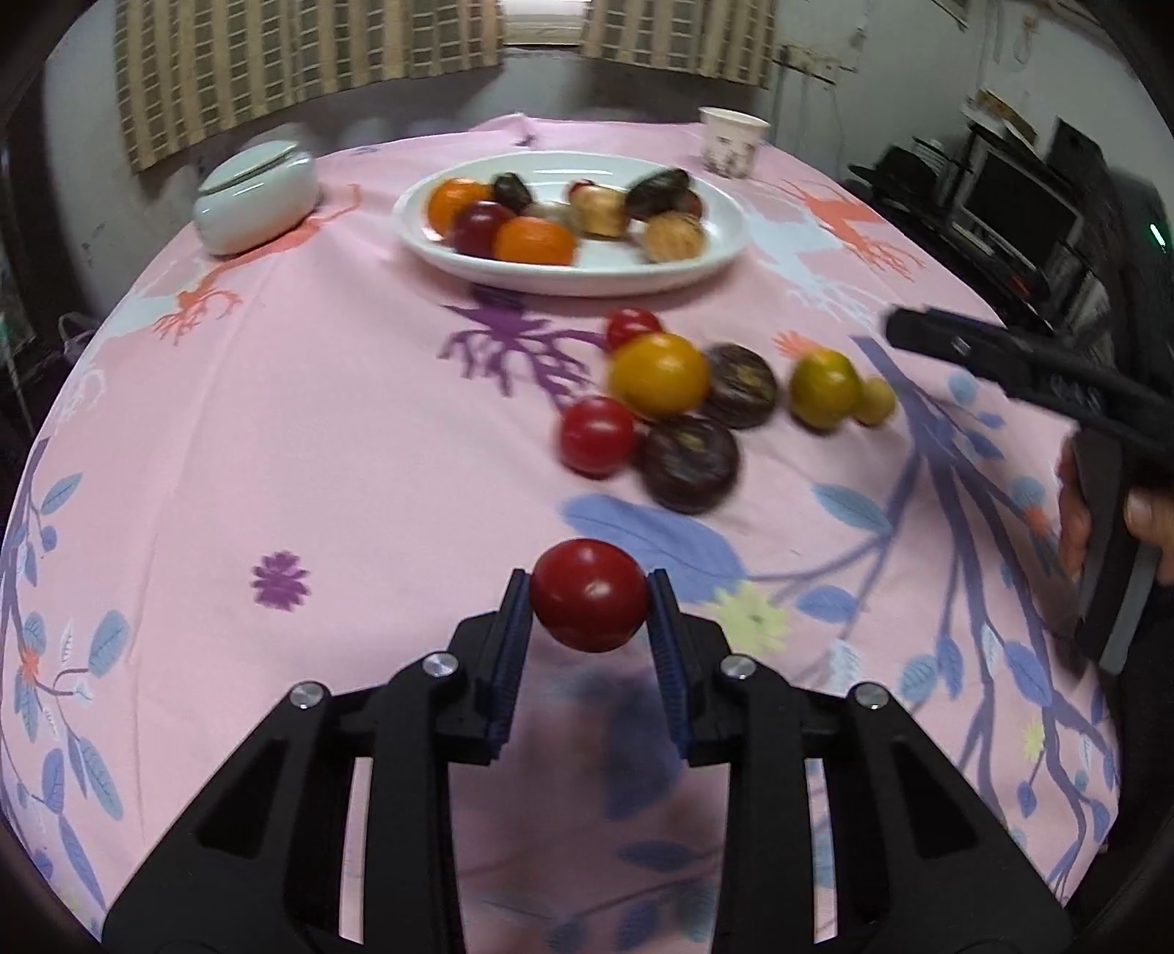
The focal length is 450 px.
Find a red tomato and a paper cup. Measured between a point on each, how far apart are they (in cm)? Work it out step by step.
Red tomato: pixel (588, 591), depth ≈ 10.6 cm
Paper cup: pixel (731, 133), depth ≈ 35.7 cm
Offset in the image plane ≈ 40.3 cm
Depth offset = 35.7 - 10.6 = 25.1 cm
Distance = √(offset in the image plane² + depth offset²) = √(40.3² + 25.1²) = 47.5 cm
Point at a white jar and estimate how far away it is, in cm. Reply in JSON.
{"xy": [254, 197], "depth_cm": 26.3}
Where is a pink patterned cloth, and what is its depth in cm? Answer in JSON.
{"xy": [295, 461], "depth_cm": 17.0}
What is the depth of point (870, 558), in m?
0.162
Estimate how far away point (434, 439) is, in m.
0.184
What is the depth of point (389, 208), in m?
0.324
